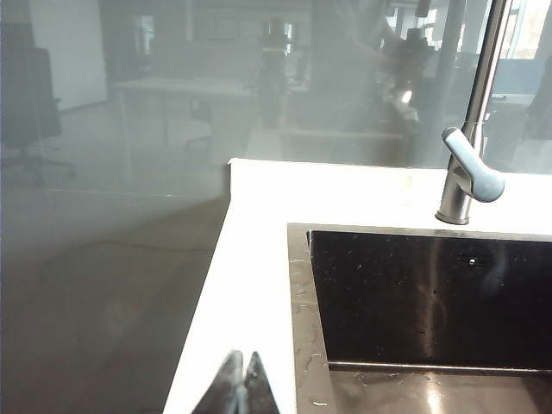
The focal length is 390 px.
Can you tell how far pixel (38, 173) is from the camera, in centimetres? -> approximately 61.8 cm
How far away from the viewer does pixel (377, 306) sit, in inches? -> approximately 21.1 in
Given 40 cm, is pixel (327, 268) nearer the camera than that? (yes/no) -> no
